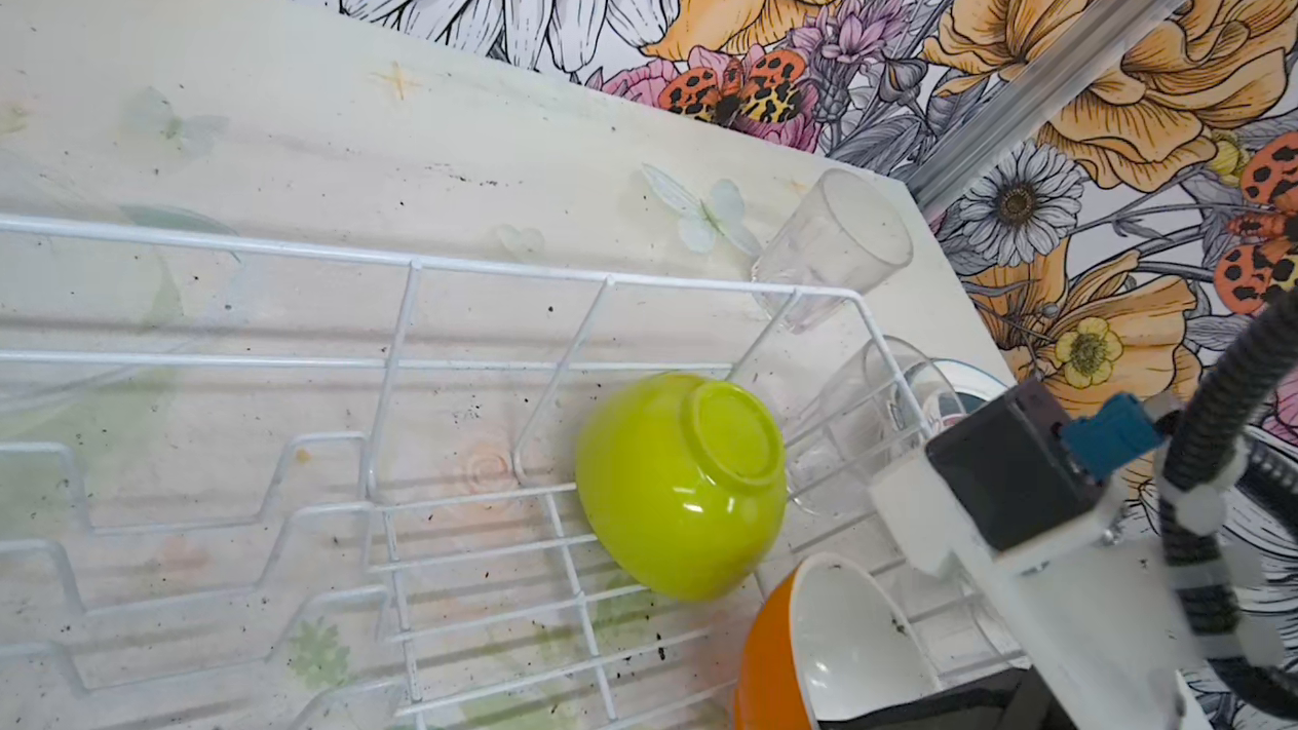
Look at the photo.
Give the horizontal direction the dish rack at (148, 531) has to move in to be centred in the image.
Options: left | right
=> right
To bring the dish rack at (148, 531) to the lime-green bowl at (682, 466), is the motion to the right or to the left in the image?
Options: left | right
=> right
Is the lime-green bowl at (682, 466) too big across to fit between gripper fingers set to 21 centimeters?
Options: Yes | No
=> No
